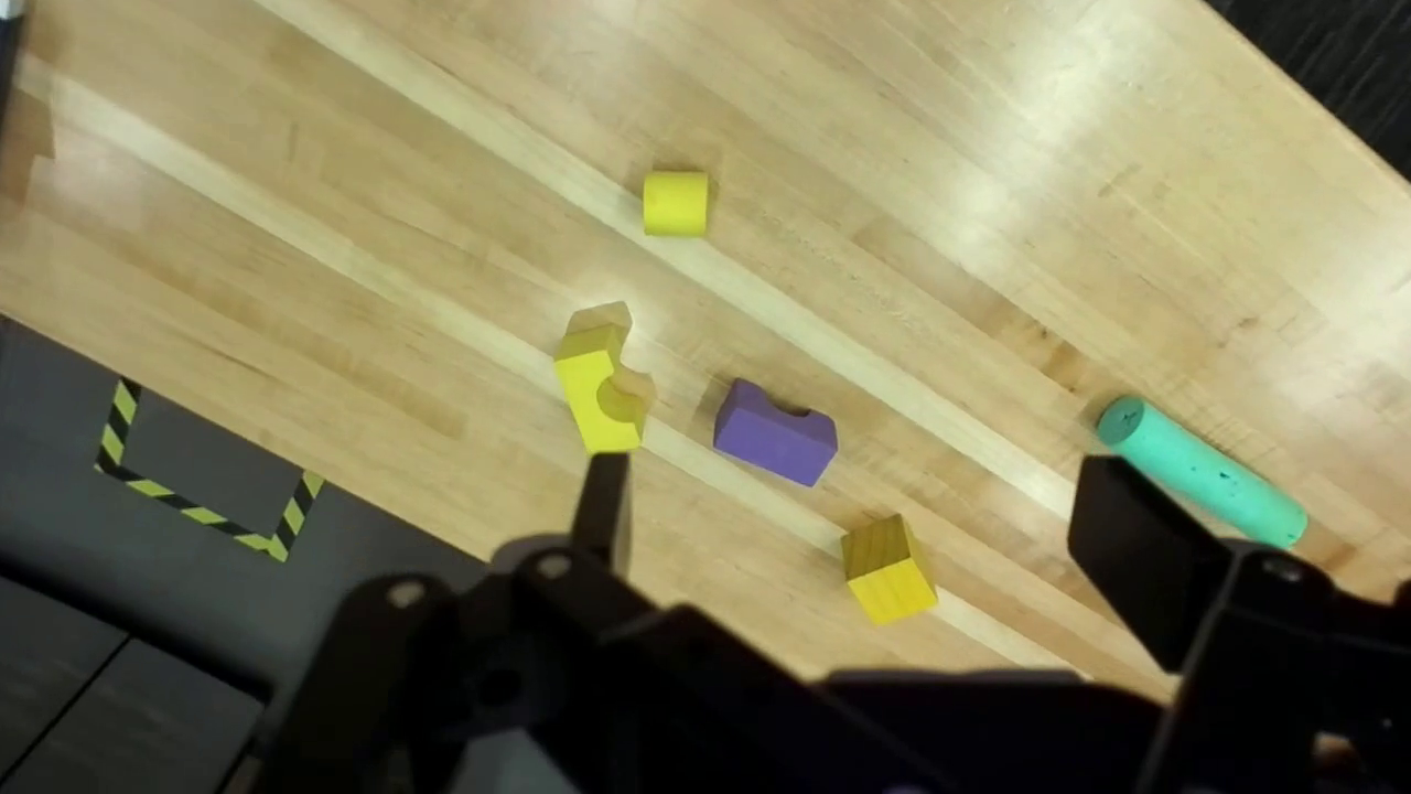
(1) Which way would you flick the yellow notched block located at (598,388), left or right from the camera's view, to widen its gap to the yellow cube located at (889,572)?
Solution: left
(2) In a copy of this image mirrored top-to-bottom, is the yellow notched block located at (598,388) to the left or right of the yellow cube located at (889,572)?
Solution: left
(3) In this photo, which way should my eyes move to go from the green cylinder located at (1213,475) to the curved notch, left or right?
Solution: left
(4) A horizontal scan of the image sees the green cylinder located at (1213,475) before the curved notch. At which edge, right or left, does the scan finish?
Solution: left
